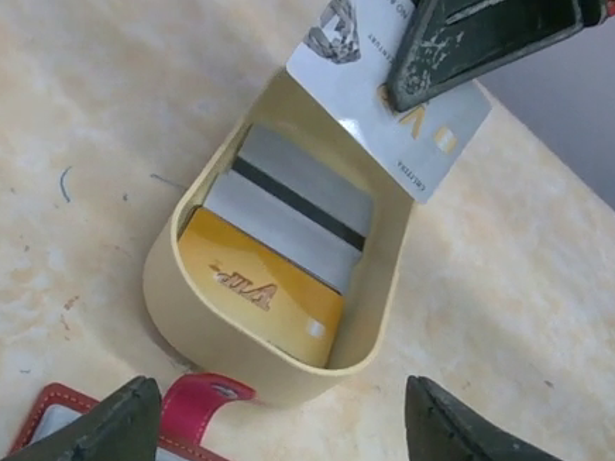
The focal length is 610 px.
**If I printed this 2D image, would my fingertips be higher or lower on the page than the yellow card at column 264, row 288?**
In the 2D image, the fingertips appear lower than the yellow card at column 264, row 288.

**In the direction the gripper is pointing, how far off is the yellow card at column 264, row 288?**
The forward offset of the yellow card at column 264, row 288 from the gripper's fingertips along the tool axis is 11.0 centimeters.

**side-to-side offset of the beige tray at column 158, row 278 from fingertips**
The left/right displacement of the beige tray at column 158, row 278 relative to the tool tip is 4.8 centimeters left.

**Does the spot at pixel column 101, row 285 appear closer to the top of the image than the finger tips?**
Yes.

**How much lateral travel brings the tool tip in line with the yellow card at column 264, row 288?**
The lateral offset of the yellow card at column 264, row 288 from the gripper fingertips is 0.7 centimeters left.

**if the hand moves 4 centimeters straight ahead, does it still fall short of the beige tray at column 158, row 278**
yes

